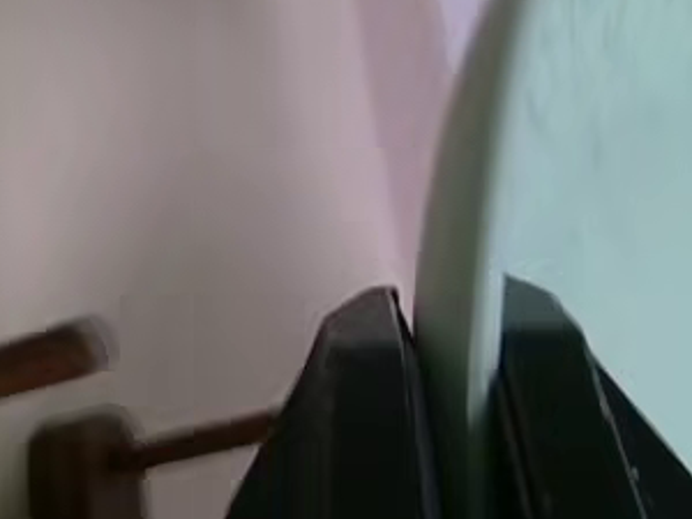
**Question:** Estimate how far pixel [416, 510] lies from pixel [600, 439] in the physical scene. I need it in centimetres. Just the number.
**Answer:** 1.5

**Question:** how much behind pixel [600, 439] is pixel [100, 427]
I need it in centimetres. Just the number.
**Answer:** 15.6

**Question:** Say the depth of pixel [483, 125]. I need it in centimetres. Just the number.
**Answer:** 8.3

